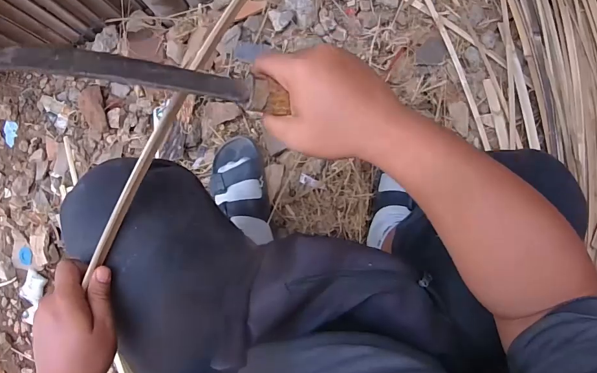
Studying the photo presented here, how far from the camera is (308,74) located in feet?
0.962

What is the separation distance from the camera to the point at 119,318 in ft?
1.235

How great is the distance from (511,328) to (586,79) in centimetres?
65.2

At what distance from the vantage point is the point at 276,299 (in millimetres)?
324

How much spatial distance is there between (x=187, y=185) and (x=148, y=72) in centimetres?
15.5

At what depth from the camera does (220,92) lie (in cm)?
29.7

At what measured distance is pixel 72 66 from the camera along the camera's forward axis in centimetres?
24.7

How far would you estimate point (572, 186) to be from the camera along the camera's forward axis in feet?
1.136

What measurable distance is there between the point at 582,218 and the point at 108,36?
2.980 ft

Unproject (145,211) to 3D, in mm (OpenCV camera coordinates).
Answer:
(-149, 25, 368)

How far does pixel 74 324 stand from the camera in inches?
11.17

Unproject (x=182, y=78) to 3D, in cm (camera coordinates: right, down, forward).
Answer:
(-8.8, -8.4, 29.0)

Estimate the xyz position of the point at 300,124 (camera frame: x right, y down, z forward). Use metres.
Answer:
(0.002, -0.049, 0.313)

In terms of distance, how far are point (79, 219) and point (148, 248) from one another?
0.257 ft

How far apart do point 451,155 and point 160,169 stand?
27.8 centimetres

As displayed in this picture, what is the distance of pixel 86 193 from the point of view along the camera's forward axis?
1.174 ft

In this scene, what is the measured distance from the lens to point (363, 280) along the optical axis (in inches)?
14.07
